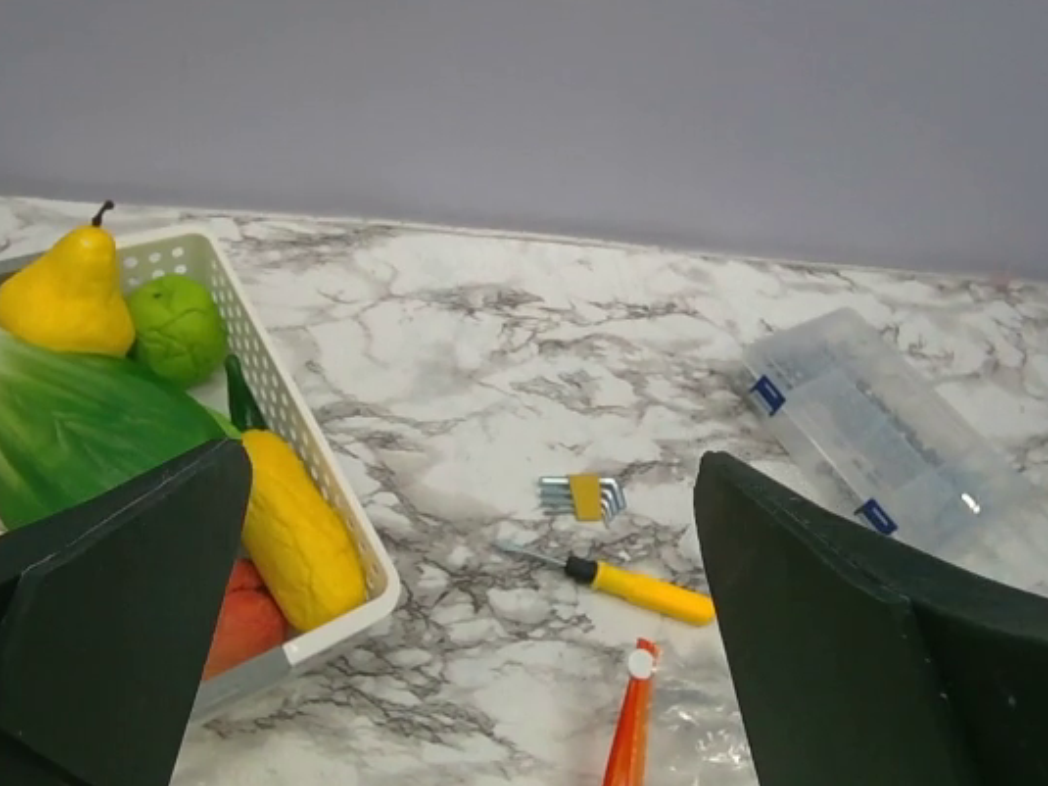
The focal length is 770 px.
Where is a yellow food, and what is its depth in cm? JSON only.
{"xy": [298, 541], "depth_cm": 38.9}
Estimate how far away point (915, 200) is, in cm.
71.8
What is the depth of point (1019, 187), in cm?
71.7
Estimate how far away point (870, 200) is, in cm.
71.1
